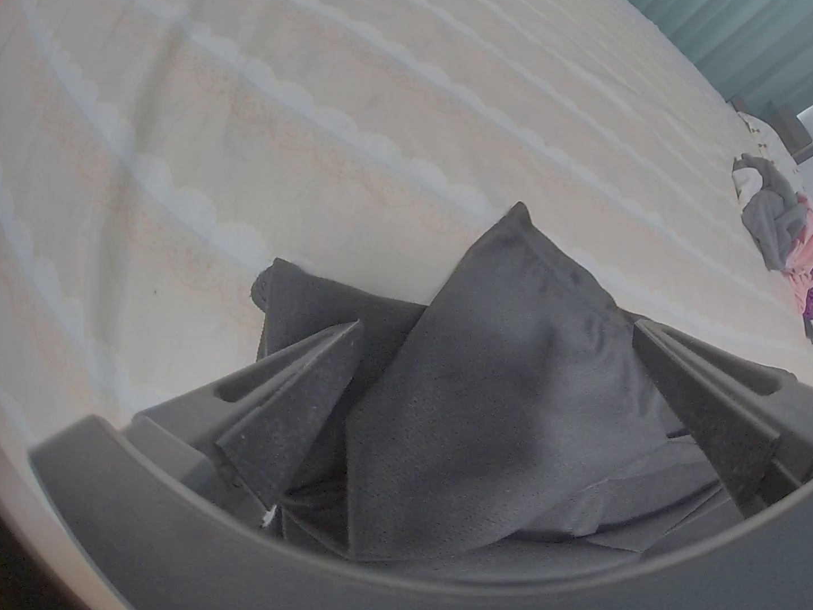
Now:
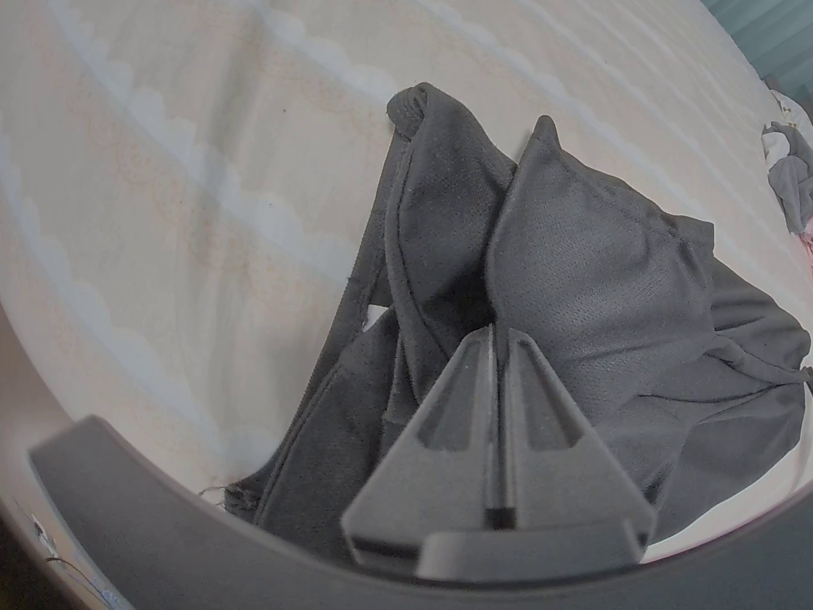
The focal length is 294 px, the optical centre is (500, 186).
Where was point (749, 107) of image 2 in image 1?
[717, 143]
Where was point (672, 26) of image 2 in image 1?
[630, 71]
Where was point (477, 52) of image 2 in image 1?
[371, 176]
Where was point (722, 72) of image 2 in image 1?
[686, 111]
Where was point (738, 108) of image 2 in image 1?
[706, 149]
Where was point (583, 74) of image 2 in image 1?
[514, 171]
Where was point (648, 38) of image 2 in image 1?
[601, 95]
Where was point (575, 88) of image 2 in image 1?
[502, 194]
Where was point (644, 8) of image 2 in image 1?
[597, 57]
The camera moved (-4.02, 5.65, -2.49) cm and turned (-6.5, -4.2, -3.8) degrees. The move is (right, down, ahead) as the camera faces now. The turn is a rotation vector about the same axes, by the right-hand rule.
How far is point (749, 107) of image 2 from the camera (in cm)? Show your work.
Same point in image 1: (717, 143)
Lens distortion: too large to triangulate
Depth ≈ 54.3 cm
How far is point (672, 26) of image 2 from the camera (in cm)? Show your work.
Same point in image 1: (630, 71)
Lens distortion: too large to triangulate
Depth ≈ 42.7 cm
